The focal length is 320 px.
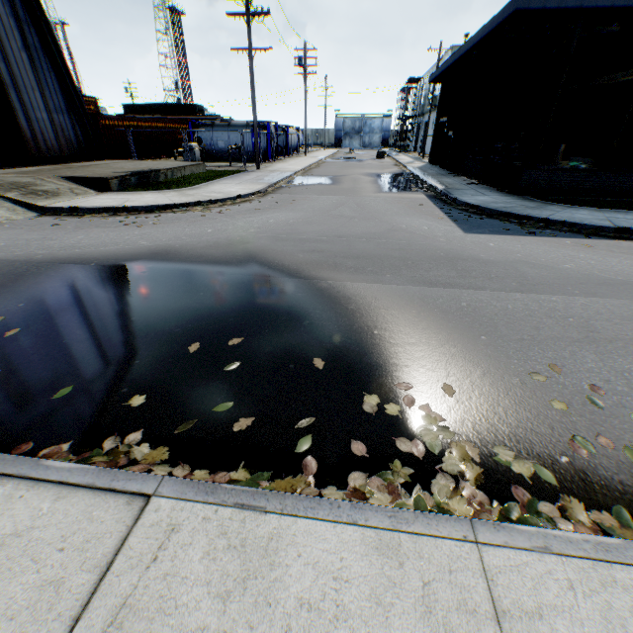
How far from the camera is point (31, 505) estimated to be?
186 cm

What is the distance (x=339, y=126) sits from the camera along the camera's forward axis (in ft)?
218

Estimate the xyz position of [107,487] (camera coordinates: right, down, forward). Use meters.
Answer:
(-1.30, 1.06, 1.96)

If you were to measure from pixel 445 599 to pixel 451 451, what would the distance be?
3.52 feet

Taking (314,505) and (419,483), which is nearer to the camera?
(314,505)

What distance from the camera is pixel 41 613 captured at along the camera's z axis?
1.44m

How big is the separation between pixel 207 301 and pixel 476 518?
4.00 metres

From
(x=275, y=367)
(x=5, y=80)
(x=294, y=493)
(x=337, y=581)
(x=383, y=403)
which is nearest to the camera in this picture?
(x=337, y=581)

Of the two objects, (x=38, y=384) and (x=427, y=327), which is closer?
(x=38, y=384)

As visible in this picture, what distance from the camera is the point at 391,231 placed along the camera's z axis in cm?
816

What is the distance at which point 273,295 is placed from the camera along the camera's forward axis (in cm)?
482

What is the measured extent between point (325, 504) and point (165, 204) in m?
10.5

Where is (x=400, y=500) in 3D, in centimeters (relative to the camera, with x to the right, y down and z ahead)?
(55, 121, 208)

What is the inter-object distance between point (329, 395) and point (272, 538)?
138cm

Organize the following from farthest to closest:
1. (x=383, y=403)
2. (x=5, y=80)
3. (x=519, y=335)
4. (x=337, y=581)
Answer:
(x=5, y=80) > (x=519, y=335) > (x=383, y=403) > (x=337, y=581)

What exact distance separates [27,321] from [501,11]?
16607mm

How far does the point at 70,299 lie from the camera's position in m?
4.61

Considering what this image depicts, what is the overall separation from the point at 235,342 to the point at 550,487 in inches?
122

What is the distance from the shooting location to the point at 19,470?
2.05 meters

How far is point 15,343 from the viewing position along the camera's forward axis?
362 cm

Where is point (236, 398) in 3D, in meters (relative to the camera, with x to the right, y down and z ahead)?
(-0.73, 0.75, 2.92)

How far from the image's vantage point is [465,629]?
4.63ft

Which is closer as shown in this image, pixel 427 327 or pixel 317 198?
pixel 427 327
